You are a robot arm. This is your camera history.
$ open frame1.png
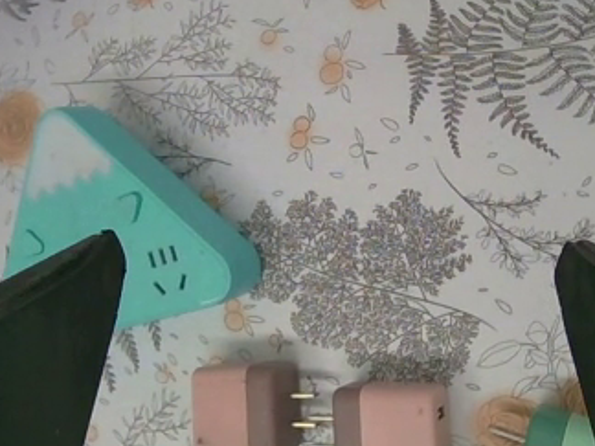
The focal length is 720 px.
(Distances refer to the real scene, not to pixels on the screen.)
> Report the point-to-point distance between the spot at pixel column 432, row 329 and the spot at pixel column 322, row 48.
~14.7 cm.
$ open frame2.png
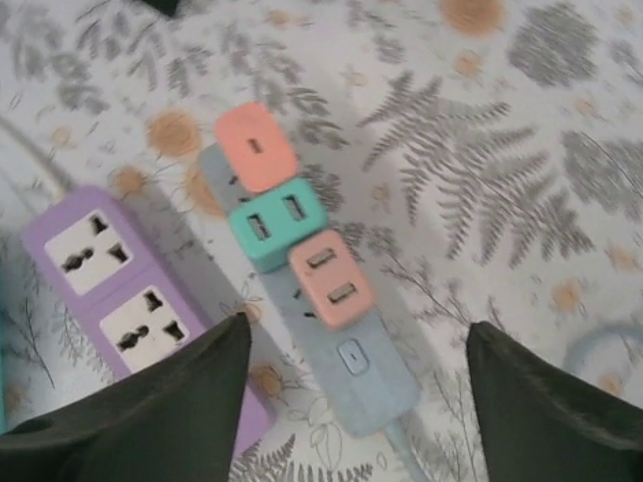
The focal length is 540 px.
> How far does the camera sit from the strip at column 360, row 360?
~27.2 cm.
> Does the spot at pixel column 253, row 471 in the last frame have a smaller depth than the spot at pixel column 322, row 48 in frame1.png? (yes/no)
Yes.
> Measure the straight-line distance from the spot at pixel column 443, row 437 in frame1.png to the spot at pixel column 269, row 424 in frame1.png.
~7.7 cm.
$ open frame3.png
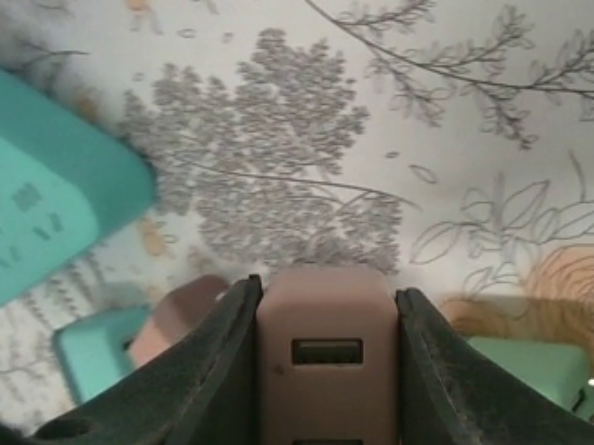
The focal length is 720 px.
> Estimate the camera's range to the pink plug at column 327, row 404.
~12.6 cm.
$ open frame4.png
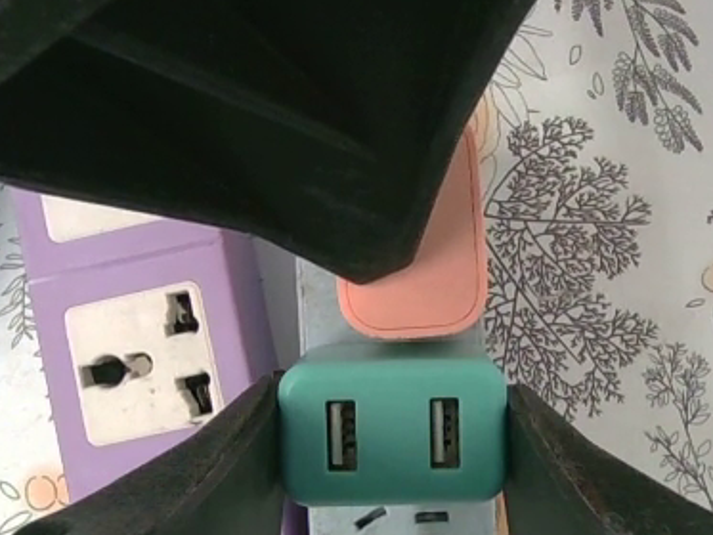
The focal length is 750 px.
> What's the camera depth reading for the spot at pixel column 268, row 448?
~11.9 cm.
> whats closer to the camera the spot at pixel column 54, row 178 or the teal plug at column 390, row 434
The spot at pixel column 54, row 178.
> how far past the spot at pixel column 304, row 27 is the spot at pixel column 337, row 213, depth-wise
~3.0 cm.
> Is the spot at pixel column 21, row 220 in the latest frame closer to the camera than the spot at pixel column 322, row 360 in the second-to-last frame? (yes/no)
No.
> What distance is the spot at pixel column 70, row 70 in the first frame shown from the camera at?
~43.4 cm.
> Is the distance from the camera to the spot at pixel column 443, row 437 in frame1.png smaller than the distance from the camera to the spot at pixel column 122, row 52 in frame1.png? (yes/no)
Yes.
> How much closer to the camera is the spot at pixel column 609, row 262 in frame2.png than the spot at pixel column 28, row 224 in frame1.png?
7.1 cm.
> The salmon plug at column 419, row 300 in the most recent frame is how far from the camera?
~13.5 cm.
